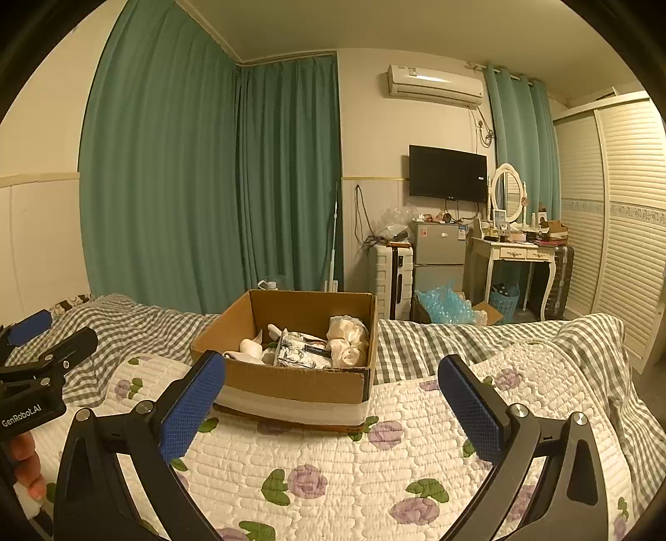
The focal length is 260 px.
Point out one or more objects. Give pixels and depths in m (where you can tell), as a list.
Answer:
- white dressing table (520,254): 1.603 m
- television (448,171): 1.843 m
- flower-print pouch (300,354): 0.304 m
- small fridge (439,254): 1.717 m
- cardboard box (291,387): 0.250 m
- slatted wardrobe (616,208)

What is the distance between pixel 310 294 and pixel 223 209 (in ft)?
5.72

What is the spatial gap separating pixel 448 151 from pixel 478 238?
769 mm

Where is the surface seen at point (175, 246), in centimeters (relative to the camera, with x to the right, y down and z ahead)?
(-91.6, -19.1, 128.6)

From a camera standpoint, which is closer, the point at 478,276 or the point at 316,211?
the point at 478,276

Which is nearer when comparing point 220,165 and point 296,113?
point 220,165

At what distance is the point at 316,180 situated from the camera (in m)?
2.08

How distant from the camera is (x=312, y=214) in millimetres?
2164

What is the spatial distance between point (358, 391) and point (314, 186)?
81.61 inches

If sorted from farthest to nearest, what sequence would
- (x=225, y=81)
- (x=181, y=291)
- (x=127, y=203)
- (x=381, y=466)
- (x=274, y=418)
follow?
(x=225, y=81) → (x=181, y=291) → (x=127, y=203) → (x=274, y=418) → (x=381, y=466)

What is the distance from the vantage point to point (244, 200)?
6.786 ft

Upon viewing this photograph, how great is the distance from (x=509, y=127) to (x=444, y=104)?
0.67 m

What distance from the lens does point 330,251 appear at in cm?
218.0

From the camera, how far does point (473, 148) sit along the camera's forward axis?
5.958 ft

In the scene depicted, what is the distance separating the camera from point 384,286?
70.04 inches

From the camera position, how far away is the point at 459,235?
5.533 feet

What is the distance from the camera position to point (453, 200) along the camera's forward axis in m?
1.94

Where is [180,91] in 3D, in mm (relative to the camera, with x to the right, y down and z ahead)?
(-948, -1175, 1060)
